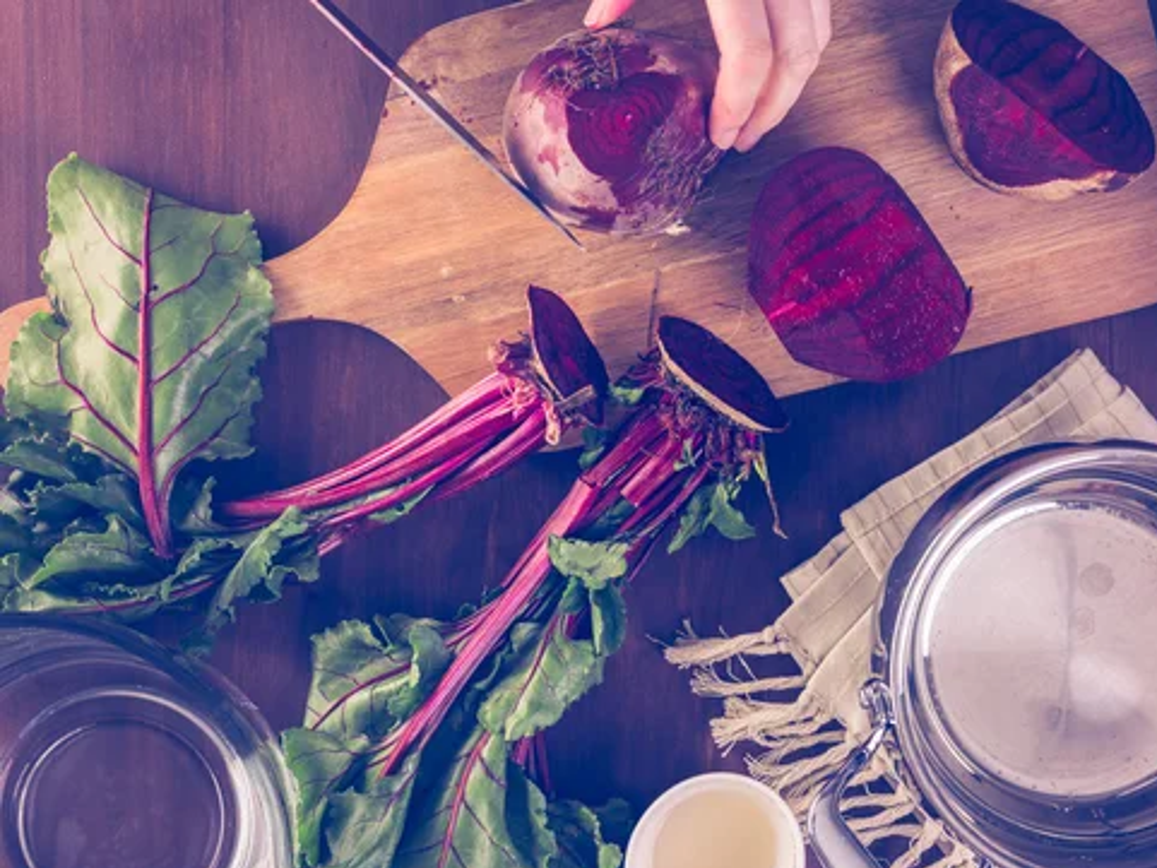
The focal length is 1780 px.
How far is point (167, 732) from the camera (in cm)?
72.7
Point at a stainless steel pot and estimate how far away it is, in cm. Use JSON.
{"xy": [1107, 669], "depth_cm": 70.6}
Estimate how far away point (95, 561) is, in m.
0.69
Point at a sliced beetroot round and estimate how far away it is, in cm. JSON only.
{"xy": [852, 270], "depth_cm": 69.6}
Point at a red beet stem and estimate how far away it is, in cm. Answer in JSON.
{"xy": [532, 573], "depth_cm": 70.8}
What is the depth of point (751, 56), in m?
0.65
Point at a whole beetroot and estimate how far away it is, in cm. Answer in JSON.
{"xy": [614, 128], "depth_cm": 66.8}
